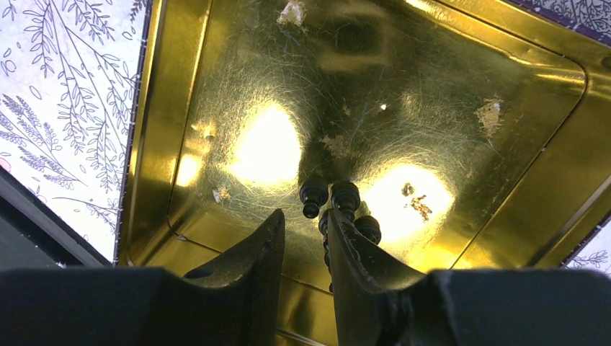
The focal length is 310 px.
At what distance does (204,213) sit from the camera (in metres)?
0.189

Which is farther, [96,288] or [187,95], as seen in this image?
[187,95]

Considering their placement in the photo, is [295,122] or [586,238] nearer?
[586,238]

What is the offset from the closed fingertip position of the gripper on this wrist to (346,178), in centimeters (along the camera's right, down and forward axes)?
(2.1, -1.7, 1.8)

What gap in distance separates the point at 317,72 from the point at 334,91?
0.012 m

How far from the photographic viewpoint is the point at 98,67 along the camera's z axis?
0.160 metres

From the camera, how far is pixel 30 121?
0.178 metres

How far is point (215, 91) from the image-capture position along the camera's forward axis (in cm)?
15.6

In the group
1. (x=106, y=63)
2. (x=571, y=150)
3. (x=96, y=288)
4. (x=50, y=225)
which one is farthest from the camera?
(x=50, y=225)

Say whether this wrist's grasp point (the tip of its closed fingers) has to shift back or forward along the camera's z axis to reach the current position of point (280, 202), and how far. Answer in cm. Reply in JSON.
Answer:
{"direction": "forward", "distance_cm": 3.0}

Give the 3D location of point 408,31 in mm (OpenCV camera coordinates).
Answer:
(44, -63, 135)

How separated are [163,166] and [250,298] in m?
0.116

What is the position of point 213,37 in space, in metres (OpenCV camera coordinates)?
(-0.044, -0.065, 0.145)

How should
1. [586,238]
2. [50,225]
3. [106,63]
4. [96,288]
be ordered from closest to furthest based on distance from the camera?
[96,288] → [586,238] → [106,63] → [50,225]

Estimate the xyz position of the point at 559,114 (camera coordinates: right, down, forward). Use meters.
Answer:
(0.115, -0.029, 0.141)

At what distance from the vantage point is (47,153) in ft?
0.609

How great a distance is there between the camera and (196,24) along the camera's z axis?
13.3cm

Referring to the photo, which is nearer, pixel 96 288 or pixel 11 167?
pixel 96 288

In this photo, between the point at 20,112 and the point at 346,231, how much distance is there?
0.651 ft

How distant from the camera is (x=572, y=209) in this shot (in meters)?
0.121

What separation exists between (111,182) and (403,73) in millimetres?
178

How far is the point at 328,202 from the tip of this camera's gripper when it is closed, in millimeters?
26

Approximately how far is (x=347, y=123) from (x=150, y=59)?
3.52 inches

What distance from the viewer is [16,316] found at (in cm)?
3.1

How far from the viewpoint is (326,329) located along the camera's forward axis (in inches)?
7.05

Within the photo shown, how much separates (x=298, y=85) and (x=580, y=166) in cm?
12.4

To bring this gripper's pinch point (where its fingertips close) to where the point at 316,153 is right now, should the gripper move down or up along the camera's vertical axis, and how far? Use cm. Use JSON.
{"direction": "up", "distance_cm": 3.0}
